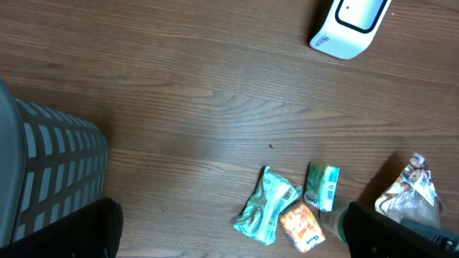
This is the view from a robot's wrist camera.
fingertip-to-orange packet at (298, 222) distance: 14 inches
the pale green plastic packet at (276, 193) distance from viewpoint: 16 inches
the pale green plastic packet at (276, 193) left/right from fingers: right: 3 inches
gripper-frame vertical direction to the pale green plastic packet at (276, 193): down
